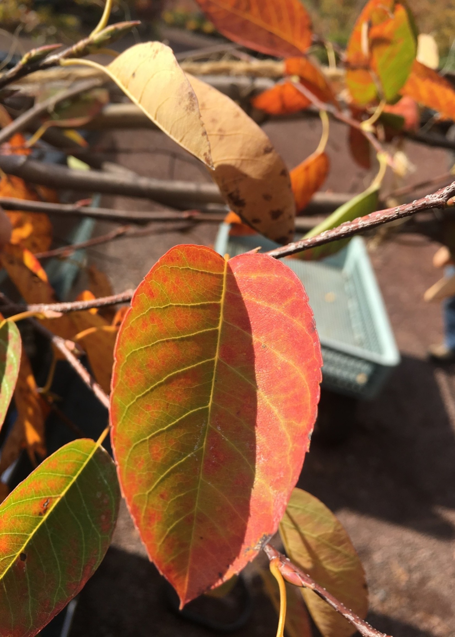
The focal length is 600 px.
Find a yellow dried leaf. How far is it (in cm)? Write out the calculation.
Pixel: (247, 165)
Opposite edges: (190, 75), (287, 242)
Apparent size = √((287 − 190)² + (242 − 75)²) = 193 px
True size ≈ 4.4 cm
Distance = focal length × true size ÷ apparent size = 600 × 4.4 ÷ 193 = 13.7 cm
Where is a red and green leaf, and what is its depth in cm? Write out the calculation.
Pixel: (213, 408)
Opposite edges: (190, 599), (225, 260)
Apparent size = √((225 − 190)² + (599 − 260)²) = 341 px
True size ≈ 5.9 cm
Distance = focal length × true size ÷ apparent size = 600 × 5.9 ÷ 341 = 10.4 cm
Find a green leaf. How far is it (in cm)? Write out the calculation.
Pixel: (340, 218)
Opposite edges: (304, 259), (378, 186)
Apparent size = √((378 − 304)² + (259 − 186)²) = 104 px
True size ≈ 2.7 cm
Distance = focal length × true size ÷ apparent size = 600 × 2.7 ÷ 104 = 15.6 cm
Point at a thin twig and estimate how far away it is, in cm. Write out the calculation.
Pixel: (343, 118)
Opposite edges: (292, 83), (393, 164)
Apparent size = √((393 − 292)² + (164 − 83)²) = 129 px
True size ≈ 4.5 cm
Distance = focal length × true size ÷ apparent size = 600 × 4.5 ÷ 129 = 20.9 cm
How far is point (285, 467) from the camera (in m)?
0.10
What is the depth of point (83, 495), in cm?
11.5
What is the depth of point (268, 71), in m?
0.30
